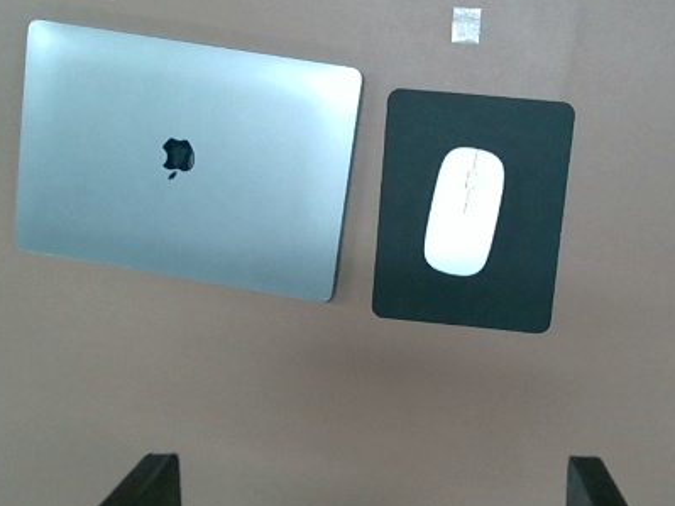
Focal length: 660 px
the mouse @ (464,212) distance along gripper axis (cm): 42.4
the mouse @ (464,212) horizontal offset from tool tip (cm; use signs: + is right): +5.2
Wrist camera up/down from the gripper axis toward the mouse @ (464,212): up
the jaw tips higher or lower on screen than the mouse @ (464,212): lower
